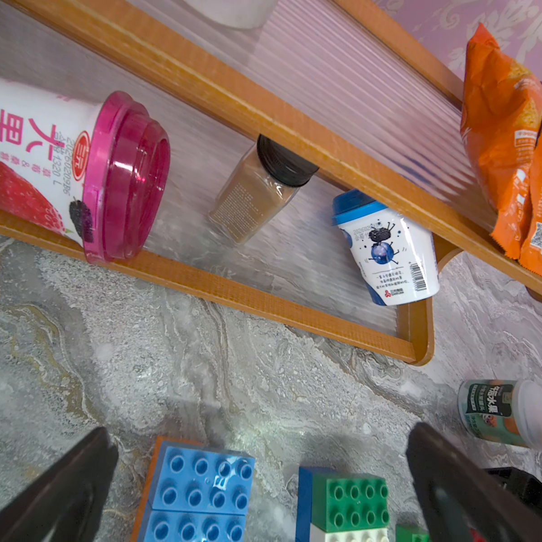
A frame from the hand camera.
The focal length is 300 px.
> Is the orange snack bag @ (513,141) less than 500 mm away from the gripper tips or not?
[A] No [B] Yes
B
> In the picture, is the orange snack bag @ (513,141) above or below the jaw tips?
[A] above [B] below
A
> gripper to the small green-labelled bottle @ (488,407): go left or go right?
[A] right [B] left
A
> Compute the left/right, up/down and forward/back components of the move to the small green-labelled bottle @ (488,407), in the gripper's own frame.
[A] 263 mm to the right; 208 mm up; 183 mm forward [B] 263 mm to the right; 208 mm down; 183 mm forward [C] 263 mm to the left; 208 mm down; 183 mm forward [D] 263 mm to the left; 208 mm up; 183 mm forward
B
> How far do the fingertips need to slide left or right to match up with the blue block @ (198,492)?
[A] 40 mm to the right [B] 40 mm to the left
B
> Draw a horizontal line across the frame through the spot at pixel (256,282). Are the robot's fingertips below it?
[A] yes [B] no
A
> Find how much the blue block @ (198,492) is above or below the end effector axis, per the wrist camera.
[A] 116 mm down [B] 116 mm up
A
